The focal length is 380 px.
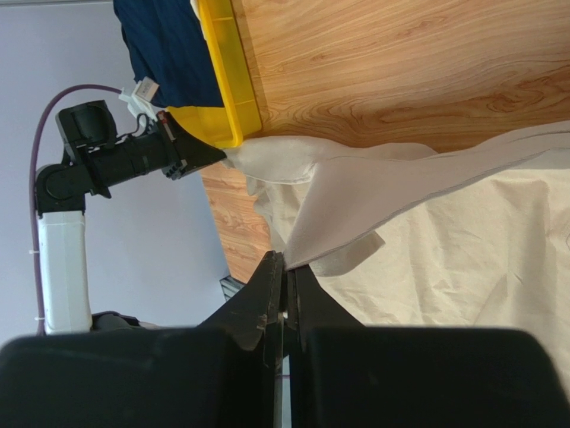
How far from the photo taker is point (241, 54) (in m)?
0.599

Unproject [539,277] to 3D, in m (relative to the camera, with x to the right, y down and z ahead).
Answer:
(0.233, 0.058, 0.345)

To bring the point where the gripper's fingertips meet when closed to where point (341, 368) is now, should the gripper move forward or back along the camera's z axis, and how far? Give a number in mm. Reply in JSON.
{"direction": "back", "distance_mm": 117}

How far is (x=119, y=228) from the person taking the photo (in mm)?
885

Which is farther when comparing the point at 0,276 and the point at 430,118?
the point at 0,276

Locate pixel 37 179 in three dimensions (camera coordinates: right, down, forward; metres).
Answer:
(-0.321, -0.044, 0.494)

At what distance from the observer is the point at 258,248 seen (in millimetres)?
815

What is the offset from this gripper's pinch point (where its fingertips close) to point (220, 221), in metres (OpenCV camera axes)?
(-0.155, 0.001, 0.769)

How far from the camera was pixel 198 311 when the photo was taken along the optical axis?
103.2 centimetres

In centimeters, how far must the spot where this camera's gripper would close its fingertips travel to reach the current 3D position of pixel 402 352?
11.7

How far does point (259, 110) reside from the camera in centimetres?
62.7

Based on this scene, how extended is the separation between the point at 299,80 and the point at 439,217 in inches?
10.62

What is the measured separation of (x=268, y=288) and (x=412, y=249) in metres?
0.367

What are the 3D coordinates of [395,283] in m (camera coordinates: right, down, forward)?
(0.138, 0.087, 0.478)

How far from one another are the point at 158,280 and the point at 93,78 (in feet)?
1.602

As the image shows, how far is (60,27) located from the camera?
77.9 cm

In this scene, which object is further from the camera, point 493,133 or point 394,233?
point 394,233

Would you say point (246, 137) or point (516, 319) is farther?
point (246, 137)

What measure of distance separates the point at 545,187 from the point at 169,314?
88.7cm

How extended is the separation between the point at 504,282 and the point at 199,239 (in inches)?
30.63

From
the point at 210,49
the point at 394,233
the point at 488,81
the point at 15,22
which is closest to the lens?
the point at 488,81

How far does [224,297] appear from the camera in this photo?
3.532 ft

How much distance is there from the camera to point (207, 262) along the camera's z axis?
103.1cm

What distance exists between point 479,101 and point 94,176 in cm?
48.8

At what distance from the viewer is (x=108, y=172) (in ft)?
1.808

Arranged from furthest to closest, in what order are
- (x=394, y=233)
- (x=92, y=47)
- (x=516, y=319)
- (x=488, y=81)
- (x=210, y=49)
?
(x=92, y=47) → (x=210, y=49) → (x=394, y=233) → (x=516, y=319) → (x=488, y=81)

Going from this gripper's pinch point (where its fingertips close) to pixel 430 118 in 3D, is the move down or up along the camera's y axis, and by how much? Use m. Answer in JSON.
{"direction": "up", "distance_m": 0.116}
